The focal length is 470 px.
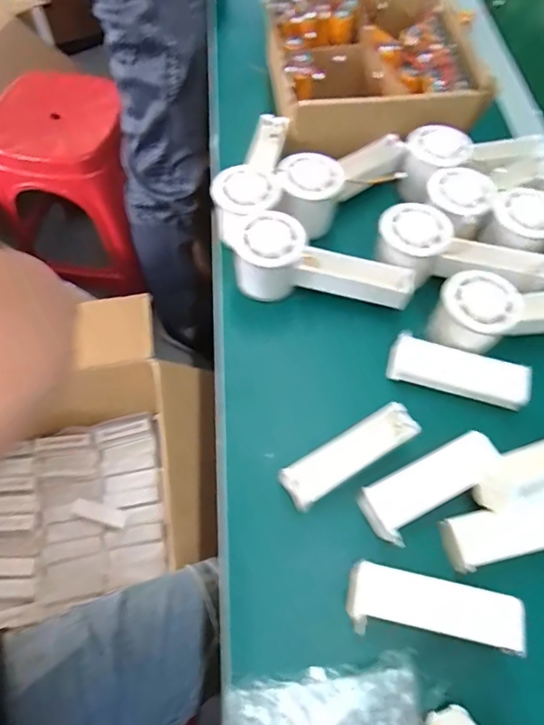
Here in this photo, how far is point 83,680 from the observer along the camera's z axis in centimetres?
44.6

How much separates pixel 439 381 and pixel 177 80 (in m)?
0.659

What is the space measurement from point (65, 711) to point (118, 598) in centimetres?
10.9

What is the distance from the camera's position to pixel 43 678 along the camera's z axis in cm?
43.6

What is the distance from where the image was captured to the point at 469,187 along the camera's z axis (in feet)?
1.423

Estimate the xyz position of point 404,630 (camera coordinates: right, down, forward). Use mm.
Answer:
(88, 177, 310)

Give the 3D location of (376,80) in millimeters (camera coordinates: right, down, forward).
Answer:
(110, -299, 497)

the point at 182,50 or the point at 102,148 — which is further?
the point at 102,148

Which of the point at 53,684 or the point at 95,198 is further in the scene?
the point at 95,198

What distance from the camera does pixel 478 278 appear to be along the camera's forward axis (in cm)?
37.6

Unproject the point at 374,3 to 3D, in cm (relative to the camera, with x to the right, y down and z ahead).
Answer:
(12.2, -42.5, 55.5)

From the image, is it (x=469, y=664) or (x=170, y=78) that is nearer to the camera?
(x=469, y=664)

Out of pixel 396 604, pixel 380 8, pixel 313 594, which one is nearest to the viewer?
pixel 396 604

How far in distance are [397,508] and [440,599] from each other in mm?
60

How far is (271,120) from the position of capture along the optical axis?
48.4 cm

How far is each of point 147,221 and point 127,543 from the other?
24.28 inches

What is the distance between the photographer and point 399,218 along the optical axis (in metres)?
0.401

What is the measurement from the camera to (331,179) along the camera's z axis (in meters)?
0.422

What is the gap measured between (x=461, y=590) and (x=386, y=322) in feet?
0.711

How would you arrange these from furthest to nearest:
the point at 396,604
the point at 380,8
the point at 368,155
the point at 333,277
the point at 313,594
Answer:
the point at 380,8
the point at 368,155
the point at 333,277
the point at 313,594
the point at 396,604

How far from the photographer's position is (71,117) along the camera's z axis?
3.290ft

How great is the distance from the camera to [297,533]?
35.1 cm

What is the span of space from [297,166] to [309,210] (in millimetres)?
41
